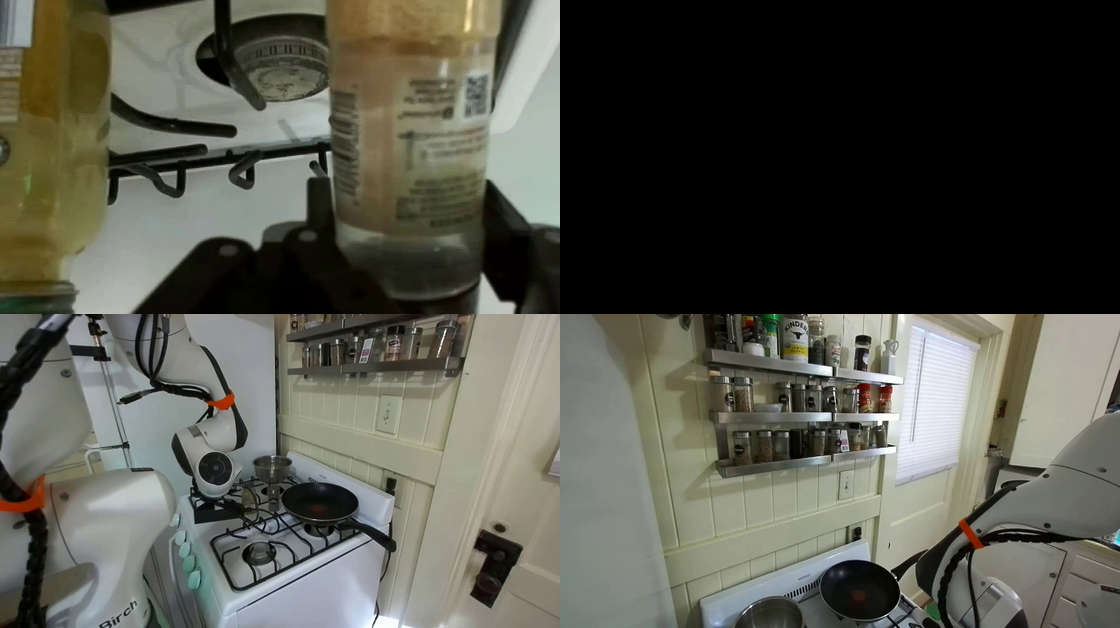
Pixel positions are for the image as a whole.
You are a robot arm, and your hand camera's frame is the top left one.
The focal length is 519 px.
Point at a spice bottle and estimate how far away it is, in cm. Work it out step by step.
Location: (412, 136)
Edge pixels: (332, 137), (488, 137)
Size in the image = 488 − 332 = 156 px
Actual size ≈ 3.9 cm
Distance = focal length × actual size / size in the image = 519 × 3.9 / 156 = 13.0 cm
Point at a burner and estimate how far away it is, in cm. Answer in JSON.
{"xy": [285, 68], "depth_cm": 28.0}
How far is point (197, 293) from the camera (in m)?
0.103
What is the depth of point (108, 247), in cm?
49.5
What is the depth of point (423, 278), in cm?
13.0
